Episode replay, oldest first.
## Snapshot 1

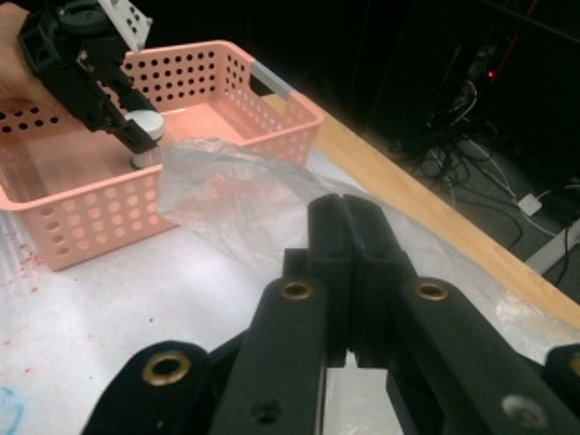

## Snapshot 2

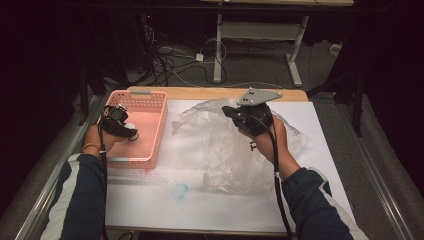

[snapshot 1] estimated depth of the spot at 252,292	343 mm
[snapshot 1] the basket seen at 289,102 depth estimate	437 mm
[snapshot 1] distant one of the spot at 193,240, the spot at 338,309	The spot at 193,240
